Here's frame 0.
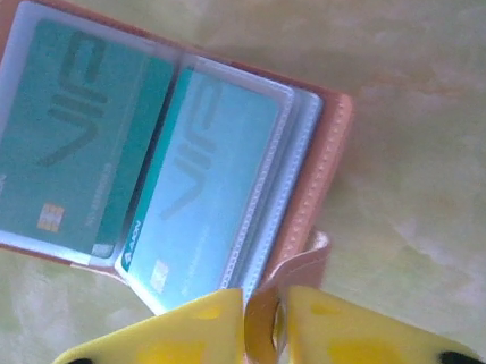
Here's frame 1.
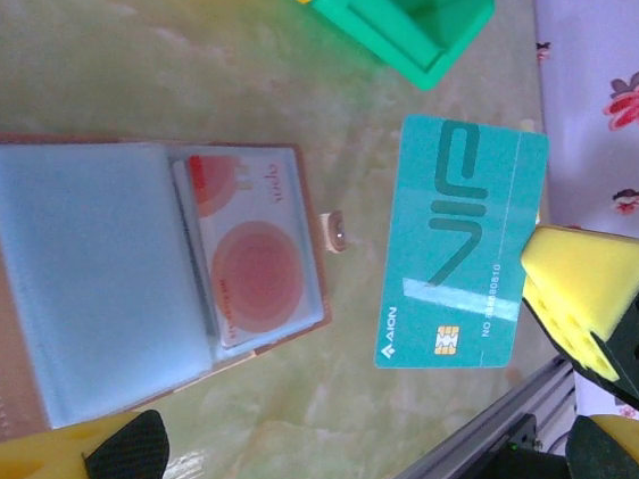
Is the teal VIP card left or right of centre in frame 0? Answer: left
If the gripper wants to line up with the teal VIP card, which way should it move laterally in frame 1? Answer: right
